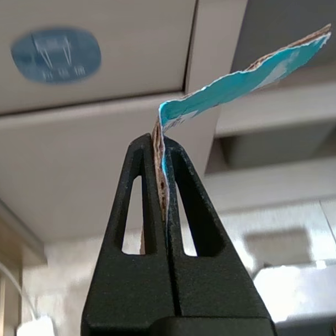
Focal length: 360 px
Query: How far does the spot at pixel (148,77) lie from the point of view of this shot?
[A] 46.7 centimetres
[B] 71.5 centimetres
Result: [A]
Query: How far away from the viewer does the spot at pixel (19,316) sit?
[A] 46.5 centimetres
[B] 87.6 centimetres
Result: [B]
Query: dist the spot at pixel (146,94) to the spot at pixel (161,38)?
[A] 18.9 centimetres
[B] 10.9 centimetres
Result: [B]
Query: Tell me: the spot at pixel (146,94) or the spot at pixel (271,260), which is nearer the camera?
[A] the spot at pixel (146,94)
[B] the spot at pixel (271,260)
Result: [A]
